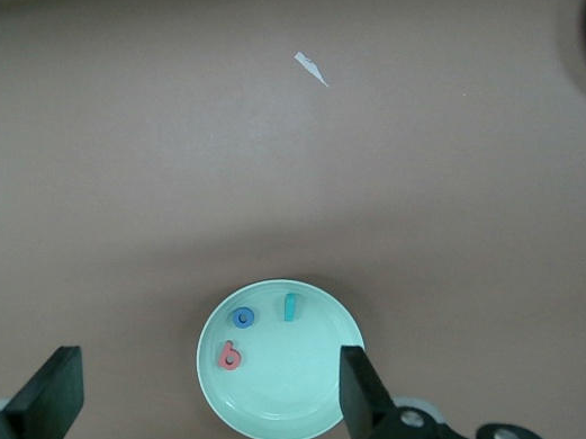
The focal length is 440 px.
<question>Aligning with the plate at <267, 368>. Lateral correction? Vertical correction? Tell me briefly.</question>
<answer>Jog 1.7 inches right and 7.3 inches down.</answer>
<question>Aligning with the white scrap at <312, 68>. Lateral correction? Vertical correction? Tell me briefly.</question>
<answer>Jog 3.7 inches right and 6.9 inches up.</answer>
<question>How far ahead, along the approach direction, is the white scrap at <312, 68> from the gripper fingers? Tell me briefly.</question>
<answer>Approximately 14.4 inches.</answer>
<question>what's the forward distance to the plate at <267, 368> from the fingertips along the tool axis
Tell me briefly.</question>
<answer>About 13.8 inches.</answer>
